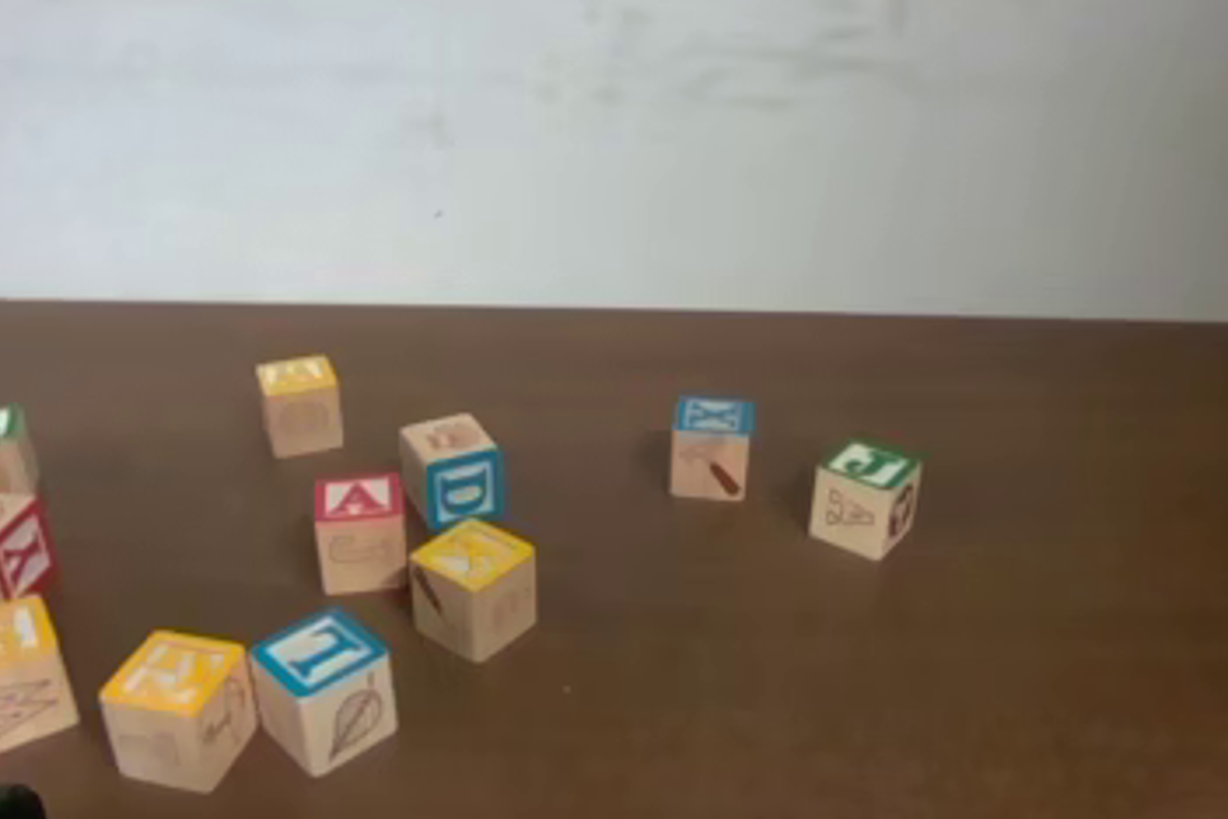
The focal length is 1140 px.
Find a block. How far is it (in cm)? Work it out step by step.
Position in the image: (176, 694)
Edge pixels: (102, 692), (253, 726)
Size in the image = √((253 - 102)² + (726 - 692)²) = 155 px
Real size ≈ 4.2 cm
Depth = focal length × real size / size in the image = 1140 × 4.2 / 155 = 30.9 cm
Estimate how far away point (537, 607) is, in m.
0.402
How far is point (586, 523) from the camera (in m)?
0.448
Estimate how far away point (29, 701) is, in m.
0.332
